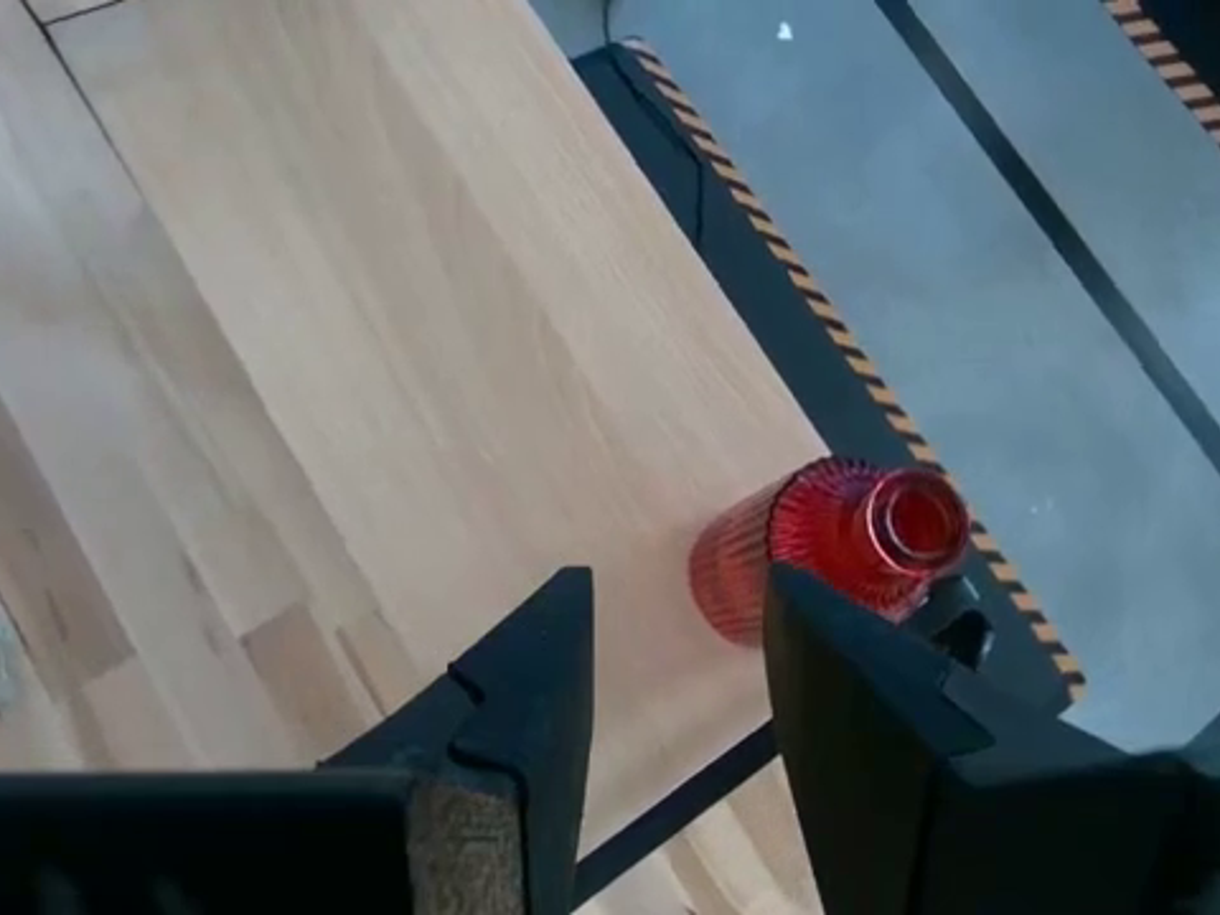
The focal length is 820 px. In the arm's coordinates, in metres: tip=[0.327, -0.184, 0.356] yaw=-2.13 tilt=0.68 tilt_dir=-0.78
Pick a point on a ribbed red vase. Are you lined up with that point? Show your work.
Ribbed red vase: at (862, 522)
Spot straight below the gripper: (509, 686)
Offset right in the picture ≈ 0.080 m
Offset up in the picture ≈ 0.037 m
Picture right, in the arm's axes = (cos(yaw), sin(yaw)) = (cos(-2.13), sin(-2.13)) = (-0.531, -0.848)
Picture up, in the arm's axes = (-sin(yaw), cos(yaw)) = (0.848, -0.531)
Move = offset right × picture right + offset up × picture up = 0.080 × (-0.531, -0.848) + 0.037 × (0.848, -0.531) = (-0.011, -0.087) m
New position = tip + move = (0.327, -0.184) + (-0.011, -0.087) = (0.316, -0.271) m
Distance to move = √((-0.011)² + (-0.087)²) = 0.088 m
Lined up (within 0.02 m)? 0.088 ≥ 0.02, so no
